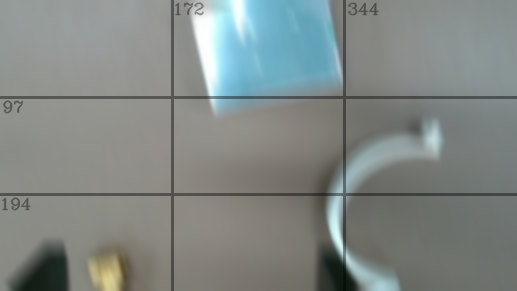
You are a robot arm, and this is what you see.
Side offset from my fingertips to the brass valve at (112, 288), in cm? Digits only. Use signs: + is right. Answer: -10.6
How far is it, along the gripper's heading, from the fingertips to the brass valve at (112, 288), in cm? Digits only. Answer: 28.2
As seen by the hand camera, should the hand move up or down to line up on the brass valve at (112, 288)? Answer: down
